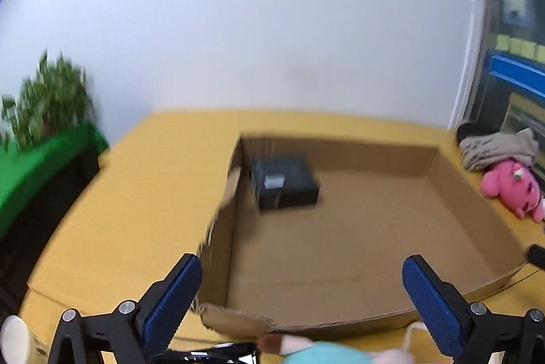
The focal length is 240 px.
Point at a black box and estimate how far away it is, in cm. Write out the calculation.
Position in the image: (282, 181)
Endpoints: (252, 185), (313, 178)
Apparent span = √((313 - 252)² + (185 - 178)²) = 61 px
Physical span ≈ 10.1 cm
Depth = focal length · physical span / apparent span = 240 · 10.1 / 61 = 39.7 cm
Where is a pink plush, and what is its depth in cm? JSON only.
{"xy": [510, 181], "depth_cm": 45.9}
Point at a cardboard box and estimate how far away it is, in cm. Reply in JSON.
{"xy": [320, 271], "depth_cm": 30.3}
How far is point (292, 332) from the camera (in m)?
0.172
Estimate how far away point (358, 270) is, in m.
0.310
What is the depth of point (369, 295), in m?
0.277
